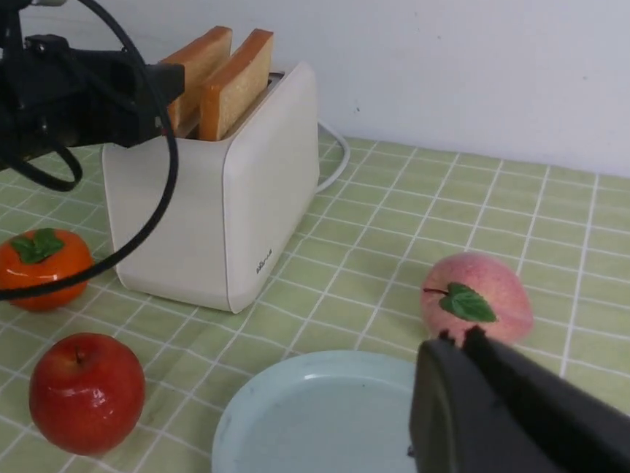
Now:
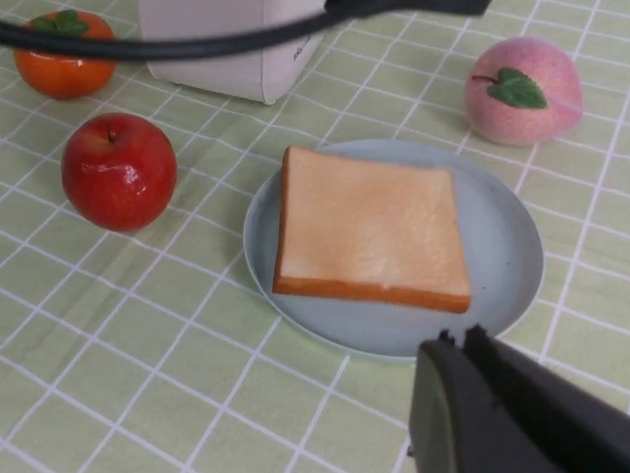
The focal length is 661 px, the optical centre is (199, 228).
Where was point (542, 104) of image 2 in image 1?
[491, 317]
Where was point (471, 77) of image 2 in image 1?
[424, 289]
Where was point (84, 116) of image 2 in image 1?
[56, 329]
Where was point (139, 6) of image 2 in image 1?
[110, 227]
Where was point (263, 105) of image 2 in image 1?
[230, 314]
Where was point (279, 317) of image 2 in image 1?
out of view
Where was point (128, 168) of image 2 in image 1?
[96, 391]
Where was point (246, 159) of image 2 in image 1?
[215, 370]
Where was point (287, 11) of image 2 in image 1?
[247, 232]
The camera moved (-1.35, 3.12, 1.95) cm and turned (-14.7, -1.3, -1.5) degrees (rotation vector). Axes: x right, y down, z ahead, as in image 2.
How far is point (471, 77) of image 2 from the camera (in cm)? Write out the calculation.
Same point in image 1: (424, 289)
Lens distortion: small
Without the rotation = (424, 289) rotated by (14.7, 1.3, 1.5) degrees = (443, 124)
Shift in y = 124 - 77 = 47 px
Pixels from centre = 124 - 228 = -104 px
Depth = (focal length * move down - pixels from centre * move ahead) / shift = (661 * 3.12 - (-104) * 1.95) / 47 = (2062.32 - (-202.8)) / 47 = 2265.12 / 47 = 48.2 cm
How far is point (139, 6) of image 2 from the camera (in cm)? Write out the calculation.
Same point in image 1: (110, 227)
Lens distortion: small
Without the rotation = (110, 227) rotated by (14.7, 1.3, 1.5) degrees = (125, 52)
Shift in y = 52 - 6 = 46 px
Pixels from centre = 52 - 228 = -176 px
Depth = (focal length * move down - pixels from centre * move ahead) / shift = (661 * 3.12 - (-176) * 1.95) / 46 = (2062.32 - (-343.2)) / 46 = 2405.52 / 46 = 52.3 cm
